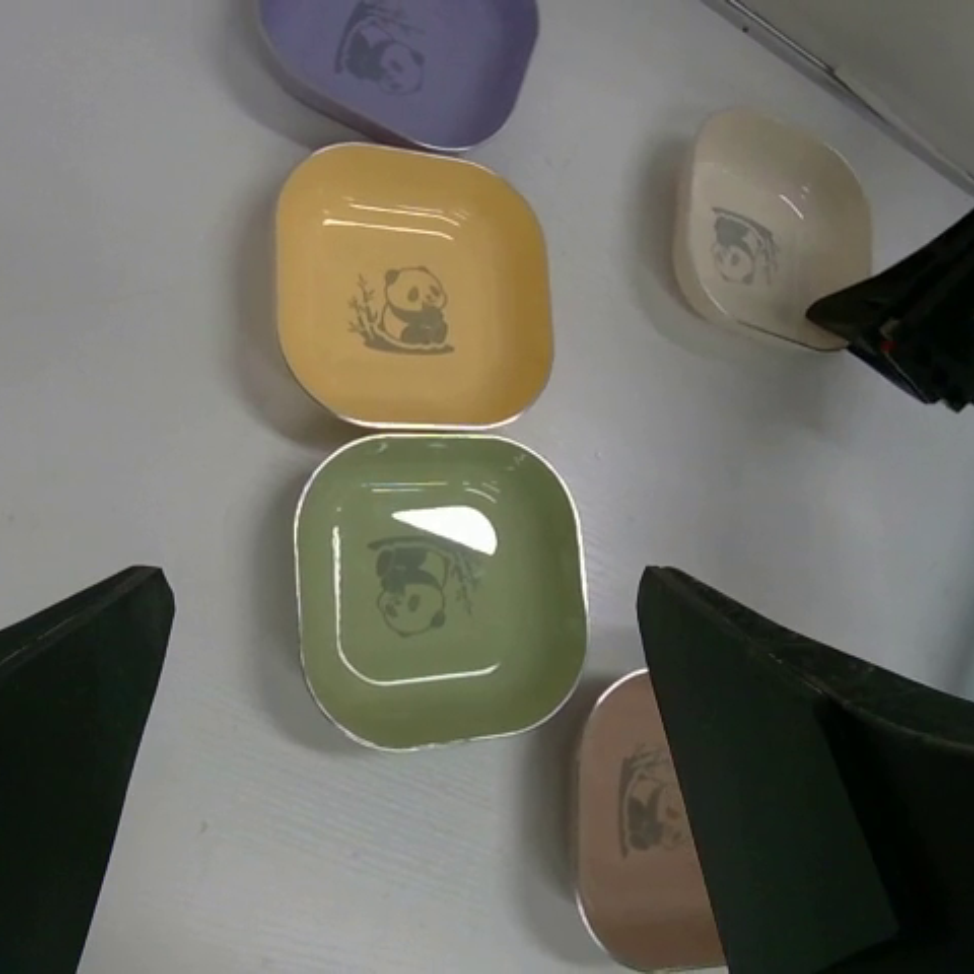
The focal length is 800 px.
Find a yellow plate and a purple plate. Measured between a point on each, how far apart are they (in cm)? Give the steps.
Yellow plate: at (414, 309), depth ≈ 41.6 cm
Purple plate: at (414, 72), depth ≈ 43.8 cm
Gap across the image ≈ 13.8 cm
Depth gap = 43.8 - 41.6 = 2.2 cm
Total distance = √(gap across the image² + depth gap²) = √(13.8² + 2.2²) = 14.0 cm
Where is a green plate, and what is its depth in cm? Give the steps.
Position in the image: (437, 542)
Edges: (432, 436), (450, 742)
Span in the image = √((450 - 432)² + (742 - 436)²) = 307 px
Physical span ≈ 14.5 cm
Depth = focal length · physical span / span in the image = 800 · 14.5 / 307 = 37.8 cm
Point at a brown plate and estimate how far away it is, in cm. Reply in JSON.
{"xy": [644, 903], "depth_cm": 40.8}
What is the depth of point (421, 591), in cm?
39.4
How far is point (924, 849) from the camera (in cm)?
6.5
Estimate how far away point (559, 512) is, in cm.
40.2
